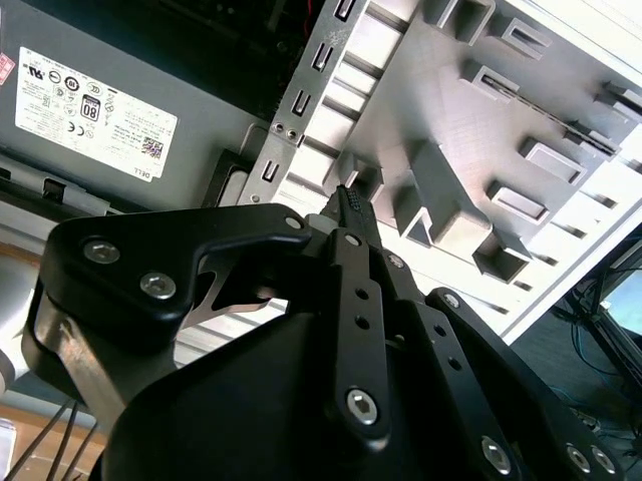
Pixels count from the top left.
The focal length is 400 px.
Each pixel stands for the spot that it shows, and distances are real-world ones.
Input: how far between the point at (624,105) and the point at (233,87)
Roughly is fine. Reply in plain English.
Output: Between the point at (624,105) and the point at (233,87), the distance is 30 centimetres.
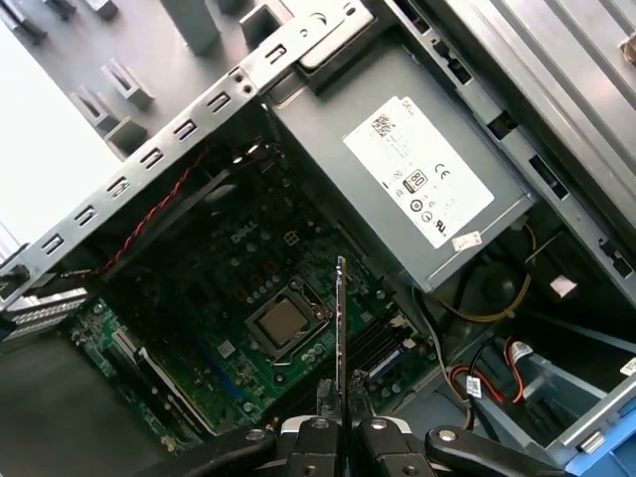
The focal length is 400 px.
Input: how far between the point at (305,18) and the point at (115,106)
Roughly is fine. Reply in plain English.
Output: Between the point at (305,18) and the point at (115,106), the distance is 24 centimetres.
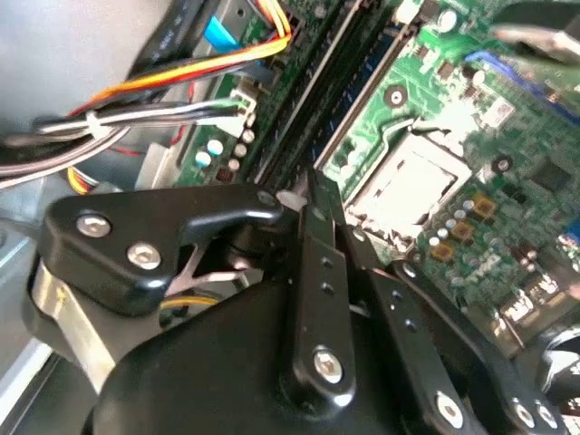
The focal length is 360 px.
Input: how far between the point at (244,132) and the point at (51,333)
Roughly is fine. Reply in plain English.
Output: Between the point at (244,132) and the point at (51,333), the distance is 12 centimetres.
